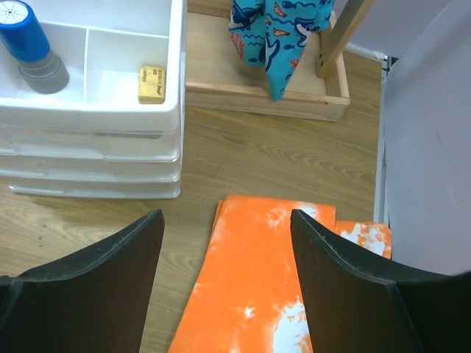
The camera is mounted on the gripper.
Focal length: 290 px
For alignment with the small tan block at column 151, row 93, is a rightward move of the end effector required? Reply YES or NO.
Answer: NO
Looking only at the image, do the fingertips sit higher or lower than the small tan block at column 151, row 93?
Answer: lower
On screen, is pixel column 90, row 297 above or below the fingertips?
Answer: below
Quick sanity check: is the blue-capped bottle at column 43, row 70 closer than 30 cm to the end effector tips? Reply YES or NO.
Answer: YES
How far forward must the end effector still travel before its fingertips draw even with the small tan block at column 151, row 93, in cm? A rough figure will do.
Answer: 13 cm
